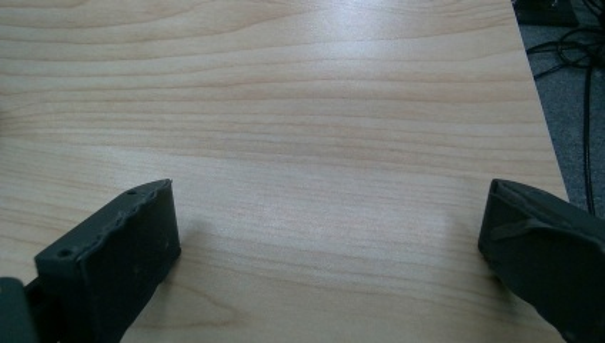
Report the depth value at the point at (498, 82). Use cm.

12.5 centimeters or so.

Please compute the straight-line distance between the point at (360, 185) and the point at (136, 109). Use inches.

Somewhere around 3.6 inches.

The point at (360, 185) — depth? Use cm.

It's roughly 10.5 centimeters from the lens.

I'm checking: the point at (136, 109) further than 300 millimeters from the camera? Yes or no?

no

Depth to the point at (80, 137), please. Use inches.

It's about 4.5 inches away.

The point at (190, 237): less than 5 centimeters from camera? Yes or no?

no

